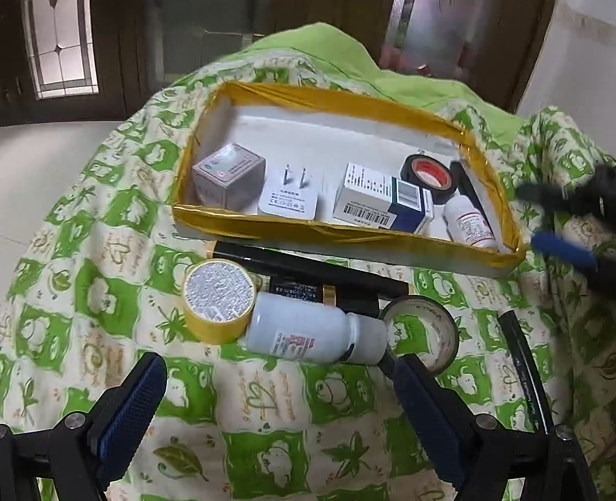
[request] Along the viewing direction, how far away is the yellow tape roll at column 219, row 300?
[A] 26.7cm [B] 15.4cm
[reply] [B] 15.4cm
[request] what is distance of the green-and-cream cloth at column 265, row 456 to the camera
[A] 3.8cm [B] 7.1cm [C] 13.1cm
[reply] [C] 13.1cm
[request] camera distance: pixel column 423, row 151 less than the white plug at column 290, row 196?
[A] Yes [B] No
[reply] [B] No
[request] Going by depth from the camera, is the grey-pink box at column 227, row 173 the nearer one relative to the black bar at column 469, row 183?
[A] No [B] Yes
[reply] [B] Yes
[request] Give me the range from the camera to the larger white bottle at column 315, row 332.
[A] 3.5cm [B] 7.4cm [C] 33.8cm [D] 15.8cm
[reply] [D] 15.8cm
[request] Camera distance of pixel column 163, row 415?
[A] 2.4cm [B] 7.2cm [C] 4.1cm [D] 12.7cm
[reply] [D] 12.7cm
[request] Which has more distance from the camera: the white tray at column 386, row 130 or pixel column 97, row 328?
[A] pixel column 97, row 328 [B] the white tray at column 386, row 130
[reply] [B] the white tray at column 386, row 130
